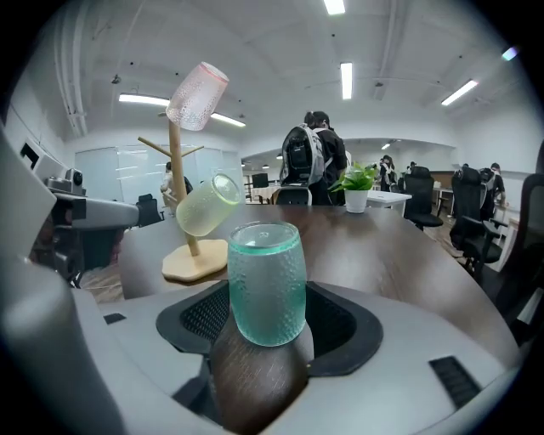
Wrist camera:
### Measure the surface at column 218, row 186 to the surface at column 189, row 148, straight line.
Roughly 446.2 centimetres

### Please tell me whether the surface at column 218, row 186 or the surface at column 189, row 148 is farther from the camera.
The surface at column 189, row 148

### Who's closer to the camera, the surface at column 348, row 248 or the surface at column 208, row 211?
The surface at column 208, row 211

### From the camera, how far is the surface at column 277, row 259?
Roughly 7.5 centimetres

### How far is the surface at column 275, row 110 from where the picture was taken?
Roughly 377.1 centimetres

